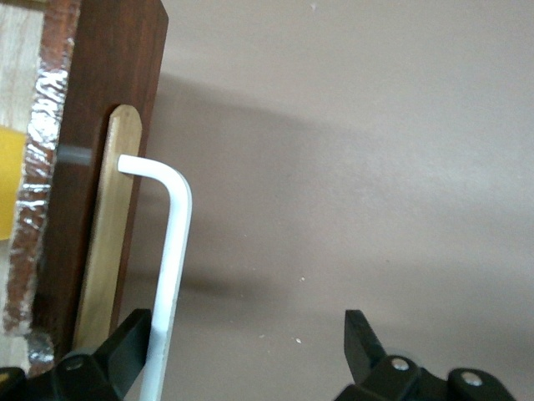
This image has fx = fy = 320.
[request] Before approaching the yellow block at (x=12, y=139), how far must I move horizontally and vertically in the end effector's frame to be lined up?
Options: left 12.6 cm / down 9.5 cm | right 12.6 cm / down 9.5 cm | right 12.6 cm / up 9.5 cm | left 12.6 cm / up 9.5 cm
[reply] left 12.6 cm / up 9.5 cm
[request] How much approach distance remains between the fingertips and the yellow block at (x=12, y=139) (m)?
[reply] 0.013 m
